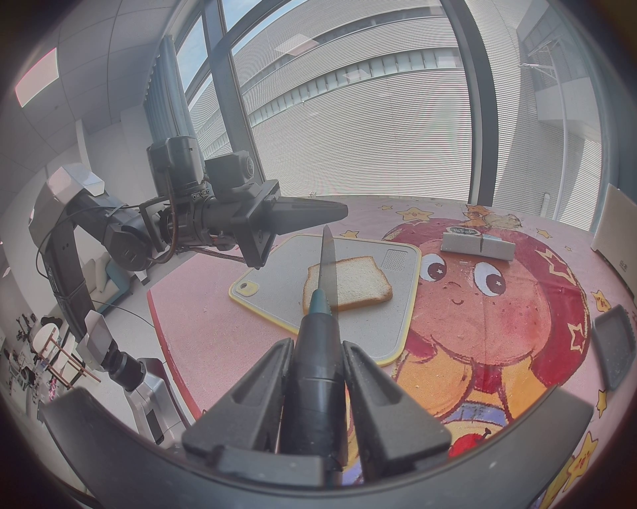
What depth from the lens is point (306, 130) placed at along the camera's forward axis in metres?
0.905

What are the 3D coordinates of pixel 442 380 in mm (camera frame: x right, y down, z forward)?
(103, 105, 103)

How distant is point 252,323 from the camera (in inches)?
7.86

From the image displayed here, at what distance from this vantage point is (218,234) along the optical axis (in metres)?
0.157

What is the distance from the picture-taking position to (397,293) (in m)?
0.188

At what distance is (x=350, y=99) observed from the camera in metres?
0.674

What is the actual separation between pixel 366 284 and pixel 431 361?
0.105m

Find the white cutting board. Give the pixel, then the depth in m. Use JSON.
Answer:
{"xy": [276, 286], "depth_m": 0.246}

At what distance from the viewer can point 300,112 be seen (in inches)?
33.36

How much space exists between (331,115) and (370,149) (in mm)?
290

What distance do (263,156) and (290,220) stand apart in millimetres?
1346

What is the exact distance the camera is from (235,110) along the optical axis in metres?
0.981

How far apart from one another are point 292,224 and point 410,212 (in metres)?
0.326

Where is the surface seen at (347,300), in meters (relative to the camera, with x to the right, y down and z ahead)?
(0.032, 0.050, 0.183)

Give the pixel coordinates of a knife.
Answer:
(326,265)

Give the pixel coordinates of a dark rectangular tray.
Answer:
(613, 345)

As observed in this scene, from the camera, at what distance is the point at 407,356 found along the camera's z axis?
13.1 cm

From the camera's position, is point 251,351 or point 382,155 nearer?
point 251,351

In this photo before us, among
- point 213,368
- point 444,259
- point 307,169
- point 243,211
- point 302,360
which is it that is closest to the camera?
point 302,360

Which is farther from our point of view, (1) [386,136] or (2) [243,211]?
(1) [386,136]
